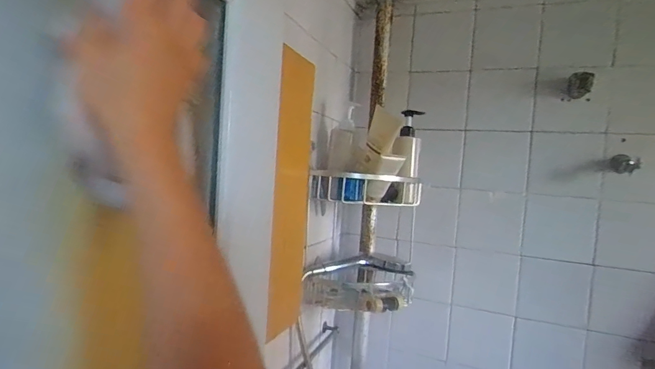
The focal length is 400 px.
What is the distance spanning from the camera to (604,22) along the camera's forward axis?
870 mm

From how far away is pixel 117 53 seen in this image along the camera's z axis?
0.28 metres

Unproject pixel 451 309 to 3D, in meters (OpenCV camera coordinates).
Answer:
(0.328, 0.330, 1.068)

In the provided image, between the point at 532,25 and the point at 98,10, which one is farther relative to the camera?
the point at 532,25

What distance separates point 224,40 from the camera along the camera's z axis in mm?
426

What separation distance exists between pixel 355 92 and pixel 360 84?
0.079ft

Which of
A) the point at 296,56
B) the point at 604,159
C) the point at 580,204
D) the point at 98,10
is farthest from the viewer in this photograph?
the point at 580,204

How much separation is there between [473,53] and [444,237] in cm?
47.4

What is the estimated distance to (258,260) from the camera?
0.48m

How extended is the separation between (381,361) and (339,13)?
0.94 metres

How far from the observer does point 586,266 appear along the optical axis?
36.98 inches

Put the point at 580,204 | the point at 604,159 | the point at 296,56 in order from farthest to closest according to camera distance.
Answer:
the point at 580,204
the point at 604,159
the point at 296,56

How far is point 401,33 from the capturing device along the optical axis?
1.04 meters

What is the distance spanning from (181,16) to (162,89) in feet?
0.18

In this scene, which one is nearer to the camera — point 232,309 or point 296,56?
point 232,309

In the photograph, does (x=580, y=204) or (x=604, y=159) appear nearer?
(x=604, y=159)

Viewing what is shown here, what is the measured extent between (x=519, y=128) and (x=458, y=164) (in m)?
0.16

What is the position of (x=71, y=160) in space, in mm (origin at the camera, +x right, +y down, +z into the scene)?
(-180, -17, 279)

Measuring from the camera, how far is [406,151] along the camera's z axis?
916mm

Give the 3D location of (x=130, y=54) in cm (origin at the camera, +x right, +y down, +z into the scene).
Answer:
(-14.0, -9.2, 28.4)

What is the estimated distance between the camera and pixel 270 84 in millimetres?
482

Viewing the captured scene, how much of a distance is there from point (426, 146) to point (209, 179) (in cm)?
73.2

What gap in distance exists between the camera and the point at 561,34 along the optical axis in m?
0.92
